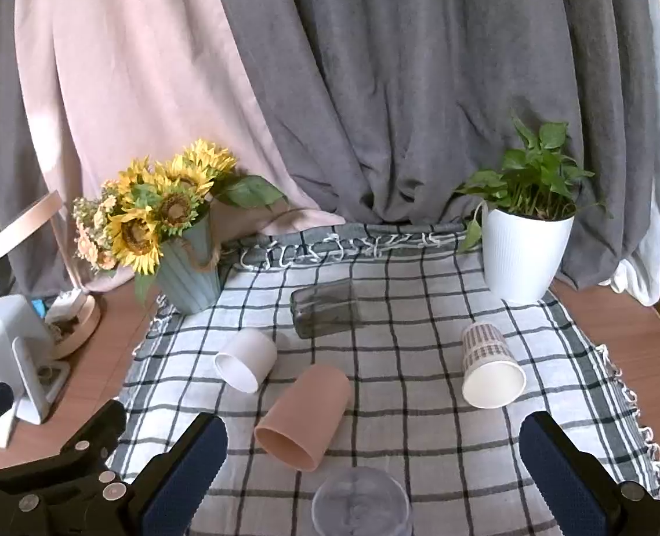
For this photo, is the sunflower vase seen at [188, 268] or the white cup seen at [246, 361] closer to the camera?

the white cup

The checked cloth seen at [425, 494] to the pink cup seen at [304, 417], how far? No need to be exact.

145 mm

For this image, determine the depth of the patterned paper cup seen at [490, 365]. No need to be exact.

336 mm

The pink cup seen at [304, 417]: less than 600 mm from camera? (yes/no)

yes

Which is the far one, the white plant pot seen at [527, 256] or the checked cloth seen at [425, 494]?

the white plant pot

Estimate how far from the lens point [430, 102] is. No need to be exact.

474 mm

